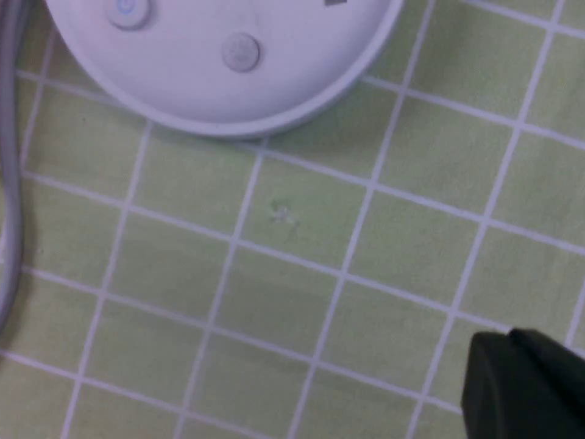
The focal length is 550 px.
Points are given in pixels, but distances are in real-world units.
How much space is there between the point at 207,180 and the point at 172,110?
1.54 inches

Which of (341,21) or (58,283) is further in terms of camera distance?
(58,283)

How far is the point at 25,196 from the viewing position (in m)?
0.239

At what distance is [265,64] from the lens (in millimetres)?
197

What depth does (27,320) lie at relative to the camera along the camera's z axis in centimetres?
24.4

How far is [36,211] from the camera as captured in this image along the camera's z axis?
239 mm

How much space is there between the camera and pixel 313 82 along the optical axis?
19.8 centimetres

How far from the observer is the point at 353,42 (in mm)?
196

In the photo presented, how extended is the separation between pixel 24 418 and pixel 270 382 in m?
0.112

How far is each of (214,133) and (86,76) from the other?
6.8cm

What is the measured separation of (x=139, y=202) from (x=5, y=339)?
8.6 cm

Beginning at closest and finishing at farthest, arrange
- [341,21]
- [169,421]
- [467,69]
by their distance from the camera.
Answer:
[341,21], [467,69], [169,421]

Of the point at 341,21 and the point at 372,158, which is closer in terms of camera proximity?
the point at 341,21

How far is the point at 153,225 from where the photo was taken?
0.775 feet

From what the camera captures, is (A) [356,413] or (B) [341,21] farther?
(A) [356,413]

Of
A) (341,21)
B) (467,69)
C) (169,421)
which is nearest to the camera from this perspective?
(341,21)

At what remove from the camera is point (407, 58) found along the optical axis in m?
0.224

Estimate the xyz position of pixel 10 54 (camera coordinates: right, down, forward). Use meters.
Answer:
(-0.114, -0.067, 0.229)

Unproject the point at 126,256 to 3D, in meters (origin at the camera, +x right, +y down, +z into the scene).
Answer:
(-0.071, 0.016, 0.238)

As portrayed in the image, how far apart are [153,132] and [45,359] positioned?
11.1cm

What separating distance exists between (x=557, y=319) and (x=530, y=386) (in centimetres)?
16.1

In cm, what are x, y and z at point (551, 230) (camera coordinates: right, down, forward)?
(10.7, 0.5, 22.6)

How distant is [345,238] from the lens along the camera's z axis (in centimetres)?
23.2
